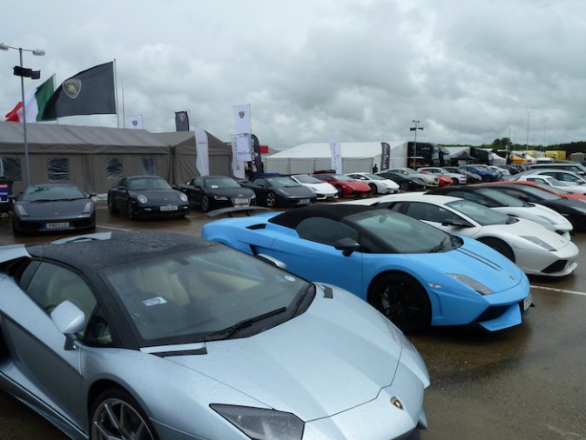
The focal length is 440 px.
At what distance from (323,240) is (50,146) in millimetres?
17551

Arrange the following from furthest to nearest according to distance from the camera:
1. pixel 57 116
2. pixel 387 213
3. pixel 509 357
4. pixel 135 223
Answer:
pixel 57 116
pixel 135 223
pixel 387 213
pixel 509 357

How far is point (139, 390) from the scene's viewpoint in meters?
1.93

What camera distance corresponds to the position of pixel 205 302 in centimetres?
253

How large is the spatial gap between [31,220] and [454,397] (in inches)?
368

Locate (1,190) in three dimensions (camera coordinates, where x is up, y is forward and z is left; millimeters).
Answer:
(837, 12679, 8366)

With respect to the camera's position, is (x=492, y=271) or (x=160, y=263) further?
(x=492, y=271)

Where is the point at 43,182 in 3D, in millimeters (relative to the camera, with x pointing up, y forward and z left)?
(1584, 18486, 10411)

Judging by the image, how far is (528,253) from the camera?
6.04 meters

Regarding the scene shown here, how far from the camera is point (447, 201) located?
23.0 ft

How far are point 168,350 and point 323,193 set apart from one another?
16856 millimetres

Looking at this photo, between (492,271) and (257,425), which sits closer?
(257,425)

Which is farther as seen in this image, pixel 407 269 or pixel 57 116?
pixel 57 116

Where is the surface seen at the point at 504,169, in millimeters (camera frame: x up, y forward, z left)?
(5101, 44412, -21183)

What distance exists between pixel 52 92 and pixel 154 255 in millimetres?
19868

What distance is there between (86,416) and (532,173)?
61.5 feet

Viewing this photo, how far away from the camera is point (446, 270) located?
3970 millimetres

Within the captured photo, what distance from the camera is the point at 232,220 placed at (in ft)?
18.9

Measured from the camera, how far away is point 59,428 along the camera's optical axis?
2.39 m

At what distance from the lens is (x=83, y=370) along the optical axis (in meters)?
2.19

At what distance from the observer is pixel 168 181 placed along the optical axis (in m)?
22.8

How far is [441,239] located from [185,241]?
2.96 m

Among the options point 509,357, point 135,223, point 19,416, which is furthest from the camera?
point 135,223
